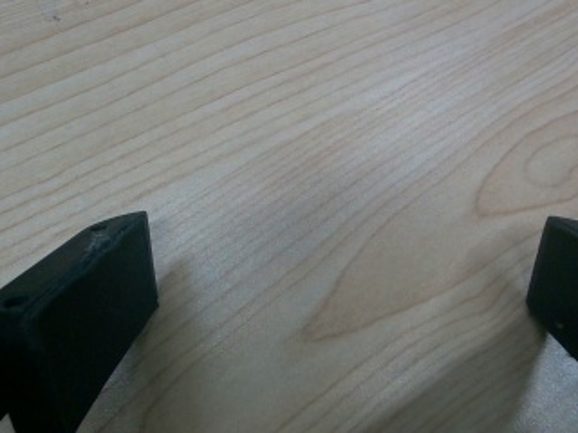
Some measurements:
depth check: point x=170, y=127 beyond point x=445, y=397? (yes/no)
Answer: yes
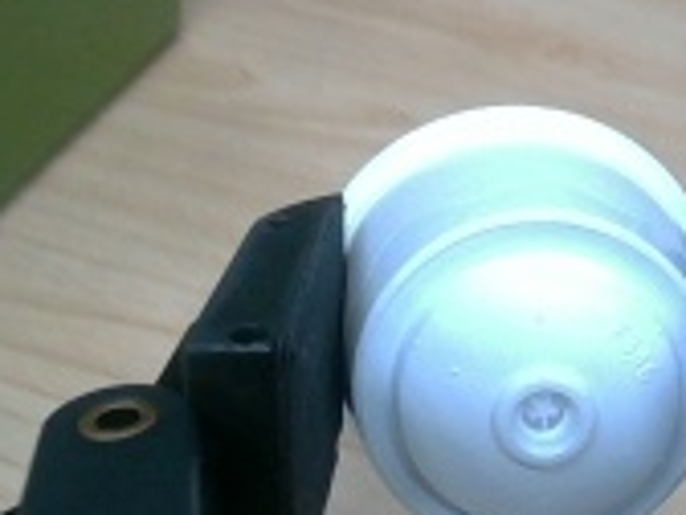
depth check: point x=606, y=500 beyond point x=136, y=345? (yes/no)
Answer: no
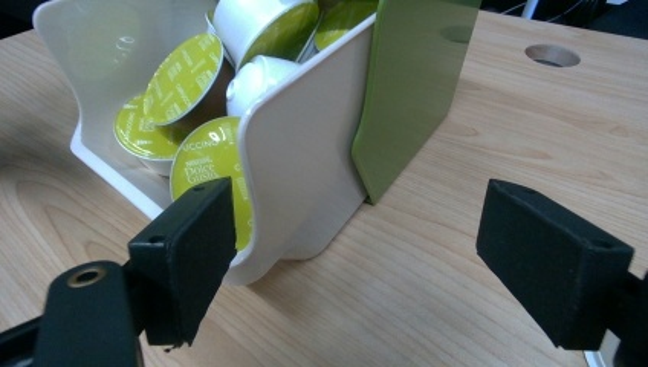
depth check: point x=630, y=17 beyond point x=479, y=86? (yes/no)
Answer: yes
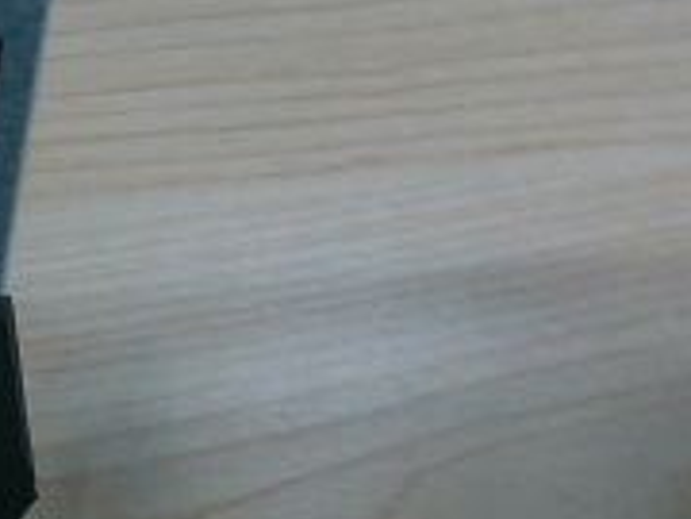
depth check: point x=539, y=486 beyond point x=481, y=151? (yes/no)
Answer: no
